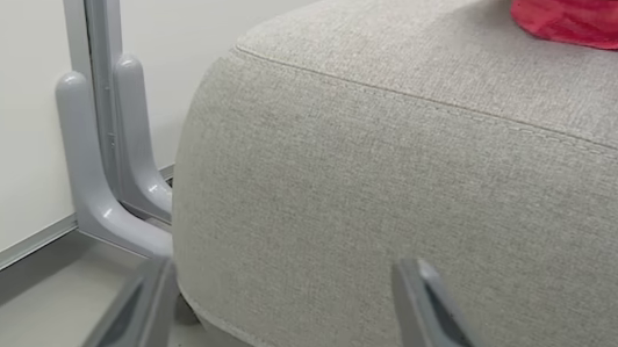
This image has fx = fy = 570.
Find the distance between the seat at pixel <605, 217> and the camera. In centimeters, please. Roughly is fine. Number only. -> 28
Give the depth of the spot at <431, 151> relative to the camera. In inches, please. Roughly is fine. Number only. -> 13
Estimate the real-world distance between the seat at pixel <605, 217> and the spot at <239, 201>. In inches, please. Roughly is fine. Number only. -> 9
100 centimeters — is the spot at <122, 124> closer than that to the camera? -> yes
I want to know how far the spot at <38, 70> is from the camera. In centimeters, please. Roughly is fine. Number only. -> 57
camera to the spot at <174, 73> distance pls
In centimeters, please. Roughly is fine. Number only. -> 74
